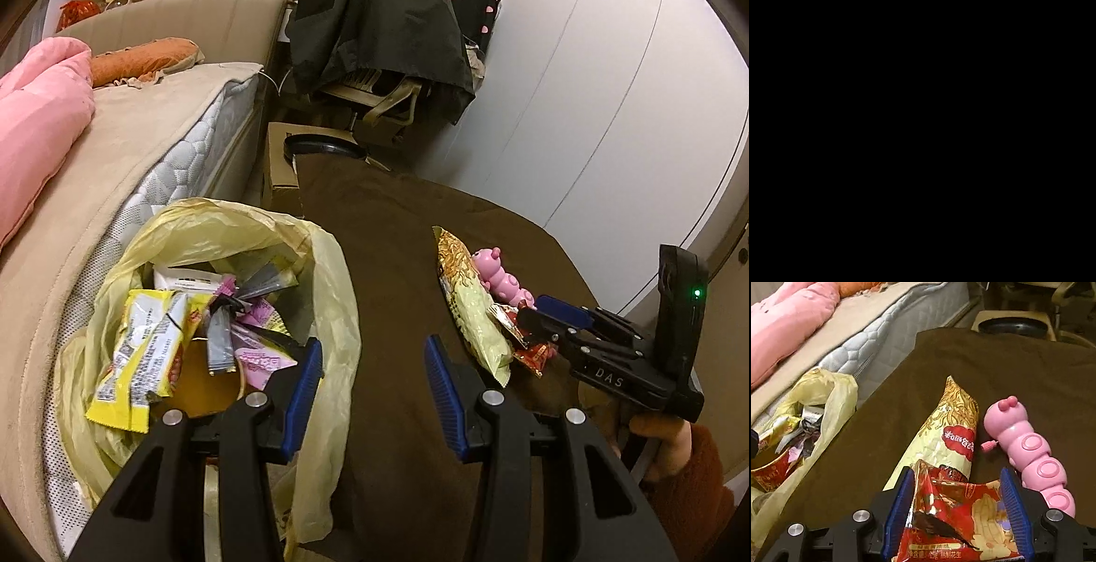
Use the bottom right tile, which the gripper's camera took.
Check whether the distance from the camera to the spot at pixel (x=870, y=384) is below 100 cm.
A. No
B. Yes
B
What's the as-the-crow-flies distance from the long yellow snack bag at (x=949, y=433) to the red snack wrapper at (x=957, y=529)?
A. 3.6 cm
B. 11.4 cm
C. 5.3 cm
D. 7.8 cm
D
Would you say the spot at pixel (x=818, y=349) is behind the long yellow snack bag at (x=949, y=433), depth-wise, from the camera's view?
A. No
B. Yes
B
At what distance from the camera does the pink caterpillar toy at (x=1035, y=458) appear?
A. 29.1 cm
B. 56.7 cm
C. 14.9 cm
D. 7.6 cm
C
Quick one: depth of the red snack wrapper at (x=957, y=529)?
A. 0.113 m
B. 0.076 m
A
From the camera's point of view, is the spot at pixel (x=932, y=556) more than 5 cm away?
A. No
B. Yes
B
